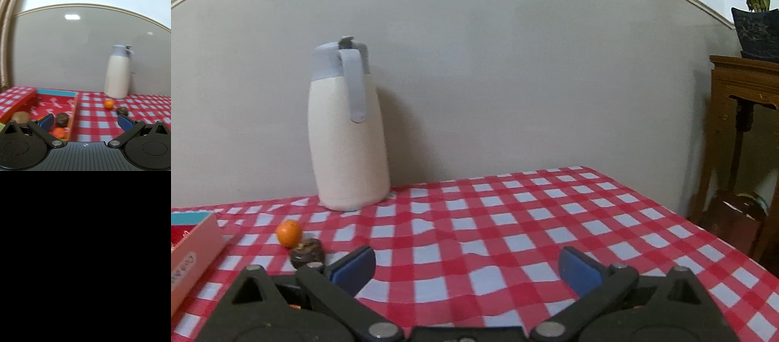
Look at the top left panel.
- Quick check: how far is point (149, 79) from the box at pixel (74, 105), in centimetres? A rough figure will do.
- 58cm
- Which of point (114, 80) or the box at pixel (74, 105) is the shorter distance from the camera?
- the box at pixel (74, 105)
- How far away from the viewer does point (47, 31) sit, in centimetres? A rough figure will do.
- 51cm
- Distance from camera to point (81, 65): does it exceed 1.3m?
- no
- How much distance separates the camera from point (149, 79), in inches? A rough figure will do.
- 23in
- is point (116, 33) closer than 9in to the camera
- no
